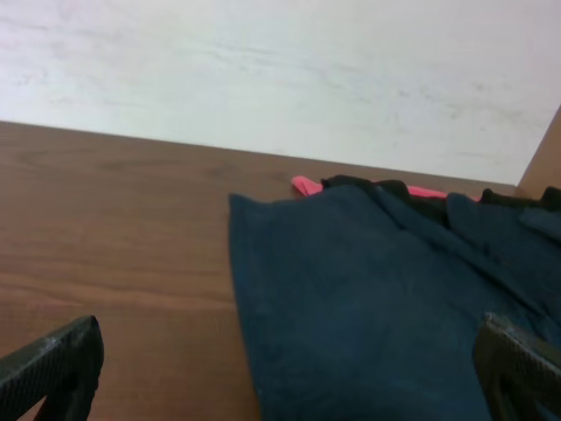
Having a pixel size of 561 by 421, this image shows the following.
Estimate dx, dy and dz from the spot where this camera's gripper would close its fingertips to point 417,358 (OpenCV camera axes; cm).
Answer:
(10.2, 7.7, 18.8)

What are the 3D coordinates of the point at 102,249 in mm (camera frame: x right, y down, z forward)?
(-168, 37, 360)

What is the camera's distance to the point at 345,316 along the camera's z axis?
0.322 meters

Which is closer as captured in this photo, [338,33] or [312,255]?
[312,255]

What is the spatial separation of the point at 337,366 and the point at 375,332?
4.8 centimetres

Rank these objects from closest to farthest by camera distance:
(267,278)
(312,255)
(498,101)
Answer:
(267,278) → (312,255) → (498,101)

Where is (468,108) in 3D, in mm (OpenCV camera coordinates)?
(309, -168, 615)

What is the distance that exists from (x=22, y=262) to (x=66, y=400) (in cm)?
30.4

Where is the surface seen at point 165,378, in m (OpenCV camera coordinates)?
(-0.079, 0.115, 0.261)

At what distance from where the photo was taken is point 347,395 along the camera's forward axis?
0.838 ft

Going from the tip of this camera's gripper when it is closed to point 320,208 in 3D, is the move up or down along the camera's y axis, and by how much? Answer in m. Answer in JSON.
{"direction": "up", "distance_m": 0.037}

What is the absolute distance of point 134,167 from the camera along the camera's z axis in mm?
506

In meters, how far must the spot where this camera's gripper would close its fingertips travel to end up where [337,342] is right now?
0.219

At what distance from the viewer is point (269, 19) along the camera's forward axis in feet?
1.705

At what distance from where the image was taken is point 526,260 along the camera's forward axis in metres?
0.424

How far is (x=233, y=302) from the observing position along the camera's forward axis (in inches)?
13.08

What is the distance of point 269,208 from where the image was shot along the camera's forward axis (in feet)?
1.508

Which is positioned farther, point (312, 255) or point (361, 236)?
point (361, 236)

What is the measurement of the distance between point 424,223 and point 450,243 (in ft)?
0.134

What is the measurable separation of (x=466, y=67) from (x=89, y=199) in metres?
0.568

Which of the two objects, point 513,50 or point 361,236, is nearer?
point 361,236

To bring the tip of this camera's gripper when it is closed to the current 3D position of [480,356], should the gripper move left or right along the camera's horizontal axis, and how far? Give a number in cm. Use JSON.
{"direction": "right", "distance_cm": 4.7}

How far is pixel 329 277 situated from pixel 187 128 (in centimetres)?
34.9

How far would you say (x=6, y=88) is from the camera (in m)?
0.533

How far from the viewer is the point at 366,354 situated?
287 mm

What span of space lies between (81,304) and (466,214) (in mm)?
456

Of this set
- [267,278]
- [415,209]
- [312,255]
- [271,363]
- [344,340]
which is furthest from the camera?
[415,209]
